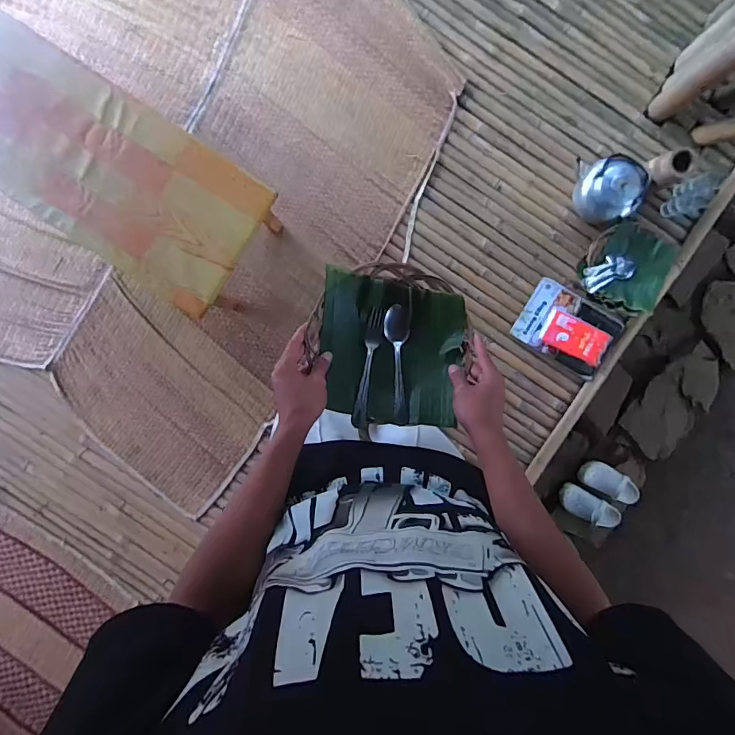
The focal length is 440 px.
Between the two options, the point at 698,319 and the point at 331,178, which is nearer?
the point at 331,178

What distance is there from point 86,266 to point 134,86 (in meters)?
0.604

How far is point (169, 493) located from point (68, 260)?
0.863m

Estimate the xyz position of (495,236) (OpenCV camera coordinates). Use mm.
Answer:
(428, -436, 1478)

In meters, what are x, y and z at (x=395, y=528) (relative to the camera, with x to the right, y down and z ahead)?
(0.024, 0.139, 0.383)

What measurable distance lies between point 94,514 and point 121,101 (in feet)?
4.359

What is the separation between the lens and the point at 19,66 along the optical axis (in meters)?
1.151

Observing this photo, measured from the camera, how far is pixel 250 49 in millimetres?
1435

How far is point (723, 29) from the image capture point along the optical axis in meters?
1.196

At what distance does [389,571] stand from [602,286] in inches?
52.50

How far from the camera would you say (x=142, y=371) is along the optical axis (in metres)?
1.540

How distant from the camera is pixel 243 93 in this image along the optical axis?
1446 millimetres

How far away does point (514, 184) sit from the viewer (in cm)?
146.5

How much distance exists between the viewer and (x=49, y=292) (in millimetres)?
1544

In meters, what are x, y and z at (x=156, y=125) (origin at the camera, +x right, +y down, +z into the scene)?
(-0.545, -0.625, 1.144)

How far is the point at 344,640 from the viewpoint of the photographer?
10.27 inches

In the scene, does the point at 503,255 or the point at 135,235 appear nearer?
the point at 135,235

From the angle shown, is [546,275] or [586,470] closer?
[546,275]

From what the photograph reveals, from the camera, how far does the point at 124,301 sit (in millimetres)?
1507

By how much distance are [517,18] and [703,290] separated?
1.305m

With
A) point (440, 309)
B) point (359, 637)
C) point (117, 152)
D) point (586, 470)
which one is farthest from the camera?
point (586, 470)

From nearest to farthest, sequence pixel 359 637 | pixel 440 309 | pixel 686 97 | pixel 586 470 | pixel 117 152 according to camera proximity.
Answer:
pixel 359 637 → pixel 440 309 → pixel 117 152 → pixel 686 97 → pixel 586 470

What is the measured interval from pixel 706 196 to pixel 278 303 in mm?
1408
